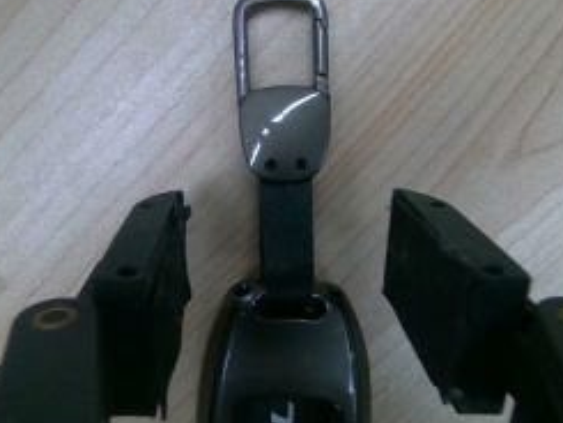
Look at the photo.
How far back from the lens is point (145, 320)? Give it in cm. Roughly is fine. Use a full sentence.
Relative to the camera, point (145, 320) sits at a depth of 7 centimeters.
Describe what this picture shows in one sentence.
A glossy dark key fob with a short black strap and a metal carabiner clip lies on a light wood-grain surface between two black gripper fingers.
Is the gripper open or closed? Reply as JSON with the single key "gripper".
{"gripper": "open"}
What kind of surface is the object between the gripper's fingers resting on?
A light wood-grain surface
